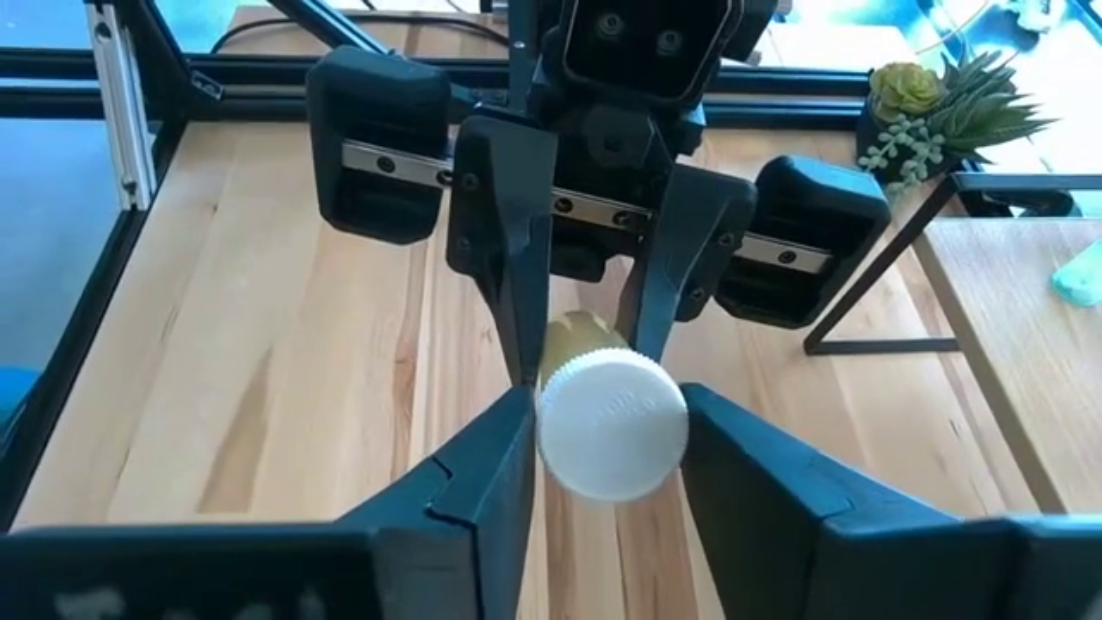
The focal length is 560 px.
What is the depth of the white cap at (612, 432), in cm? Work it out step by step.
Physical size ≈ 2.7 cm
Edge pixels: (612, 348), (612, 500)
Size in pixels = 500 − 348 = 152 px
Depth = focal length × physical size / size in pixels = 560 × 2.7 / 152 = 9.9 cm
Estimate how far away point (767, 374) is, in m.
0.413
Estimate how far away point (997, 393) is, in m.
0.255
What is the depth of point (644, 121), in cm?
18.2
